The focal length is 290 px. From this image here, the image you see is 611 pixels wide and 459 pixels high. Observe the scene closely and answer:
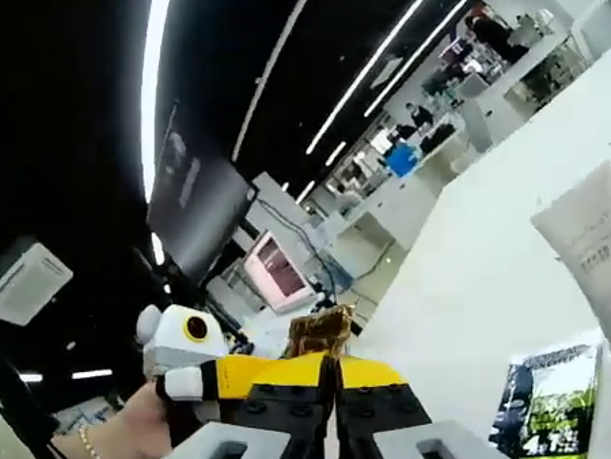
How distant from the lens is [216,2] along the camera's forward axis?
67.98 inches

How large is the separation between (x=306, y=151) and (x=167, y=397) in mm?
5429

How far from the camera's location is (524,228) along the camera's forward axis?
0.42 metres

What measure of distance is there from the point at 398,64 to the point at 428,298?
566.2 centimetres

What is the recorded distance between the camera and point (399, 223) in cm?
301.2

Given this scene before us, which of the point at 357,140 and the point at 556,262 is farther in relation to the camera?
the point at 357,140

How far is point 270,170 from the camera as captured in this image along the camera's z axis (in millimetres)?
5543

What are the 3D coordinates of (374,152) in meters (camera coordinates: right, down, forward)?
(1.268, -1.444, 5.152)

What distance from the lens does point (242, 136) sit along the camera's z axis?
3.78m

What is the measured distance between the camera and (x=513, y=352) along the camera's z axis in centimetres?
25.4

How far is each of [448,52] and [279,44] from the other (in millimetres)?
3267

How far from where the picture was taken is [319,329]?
13.8cm

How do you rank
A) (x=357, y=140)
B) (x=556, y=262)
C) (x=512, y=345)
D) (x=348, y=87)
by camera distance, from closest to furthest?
(x=512, y=345) → (x=556, y=262) → (x=348, y=87) → (x=357, y=140)

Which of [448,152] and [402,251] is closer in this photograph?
[448,152]

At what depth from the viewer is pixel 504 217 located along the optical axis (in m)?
0.52

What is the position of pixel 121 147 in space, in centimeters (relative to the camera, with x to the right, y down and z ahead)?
(-174.0, -75.9, 222.0)

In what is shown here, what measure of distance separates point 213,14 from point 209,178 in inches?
81.86
